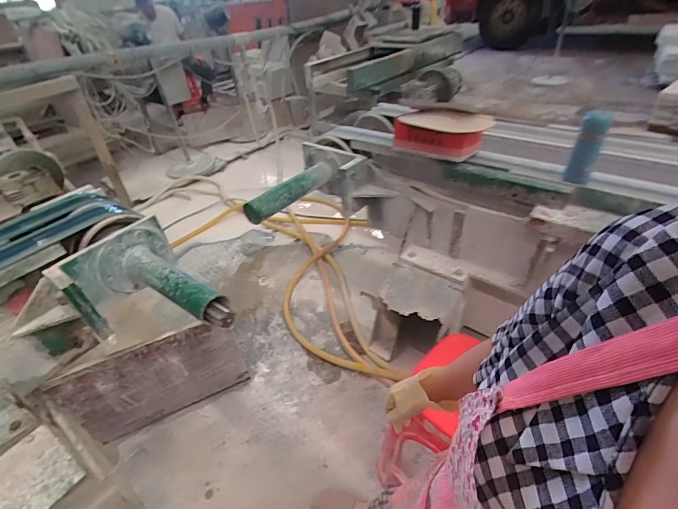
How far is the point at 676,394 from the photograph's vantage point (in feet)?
0.507

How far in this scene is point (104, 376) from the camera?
3.697 feet

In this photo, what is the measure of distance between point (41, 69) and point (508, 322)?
91.72 inches

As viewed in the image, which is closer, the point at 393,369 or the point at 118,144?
the point at 393,369

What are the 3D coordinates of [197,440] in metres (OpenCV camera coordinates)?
(-0.532, 0.699, 1.300)

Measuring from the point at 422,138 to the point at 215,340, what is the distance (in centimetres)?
101.1

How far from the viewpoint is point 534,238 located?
3.449ft

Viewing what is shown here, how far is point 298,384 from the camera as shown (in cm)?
143.5

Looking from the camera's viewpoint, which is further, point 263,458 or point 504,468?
point 263,458

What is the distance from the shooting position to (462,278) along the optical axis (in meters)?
1.263

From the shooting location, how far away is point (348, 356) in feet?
4.992

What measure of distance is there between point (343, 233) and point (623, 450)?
211.2 cm

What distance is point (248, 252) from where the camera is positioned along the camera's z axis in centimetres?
215.1

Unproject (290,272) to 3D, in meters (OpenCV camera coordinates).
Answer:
(-0.287, 0.109, 2.058)

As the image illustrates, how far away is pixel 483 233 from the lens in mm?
1184

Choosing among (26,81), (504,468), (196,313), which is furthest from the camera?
(26,81)

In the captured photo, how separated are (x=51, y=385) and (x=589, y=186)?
169.9 centimetres

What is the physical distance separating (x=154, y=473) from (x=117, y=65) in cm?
201.9

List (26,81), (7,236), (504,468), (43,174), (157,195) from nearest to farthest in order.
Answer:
(504,468)
(7,236)
(43,174)
(26,81)
(157,195)

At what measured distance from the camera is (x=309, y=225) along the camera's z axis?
2.352 metres

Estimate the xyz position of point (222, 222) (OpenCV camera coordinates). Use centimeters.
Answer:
(-79.7, -22.3, 237.2)

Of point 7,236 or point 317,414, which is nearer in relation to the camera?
point 7,236

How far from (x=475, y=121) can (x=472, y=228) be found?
353 millimetres
